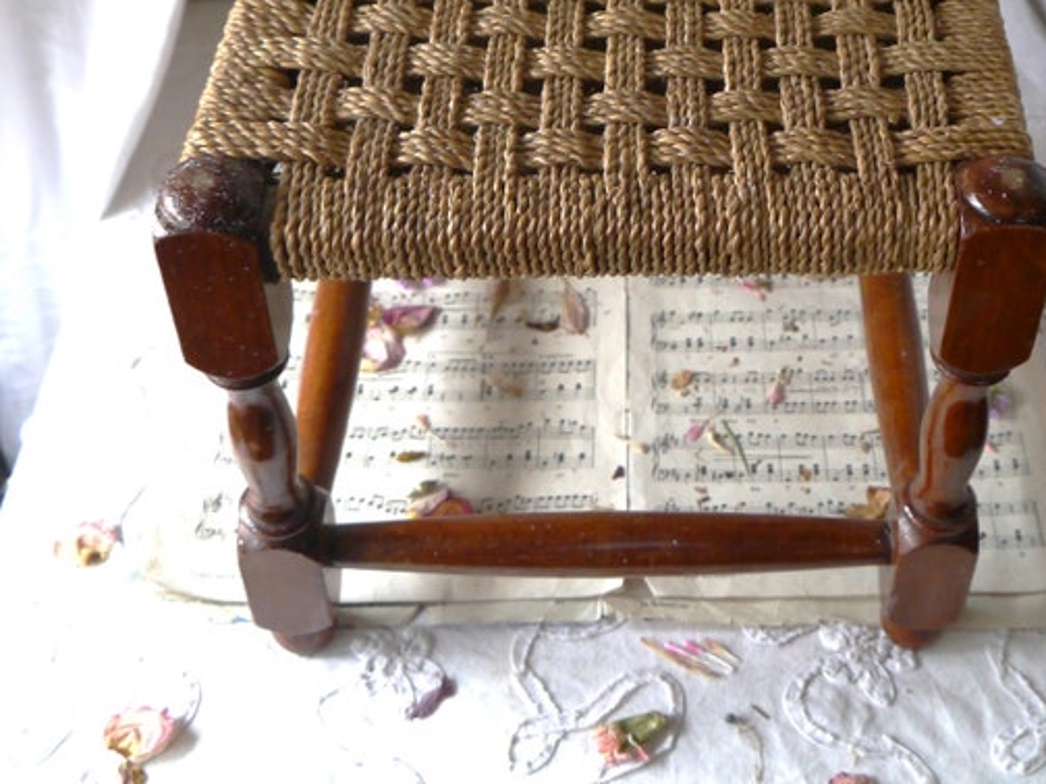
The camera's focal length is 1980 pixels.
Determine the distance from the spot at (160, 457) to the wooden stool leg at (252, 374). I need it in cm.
26.5 centimeters
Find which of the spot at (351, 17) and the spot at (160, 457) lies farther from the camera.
The spot at (160, 457)
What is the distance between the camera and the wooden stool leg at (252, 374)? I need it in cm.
87.3 centimeters
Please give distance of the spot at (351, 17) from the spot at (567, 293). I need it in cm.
32.8 centimeters
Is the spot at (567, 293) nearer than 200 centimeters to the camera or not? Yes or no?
Yes
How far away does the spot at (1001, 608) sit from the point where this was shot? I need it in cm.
104.8 centimeters
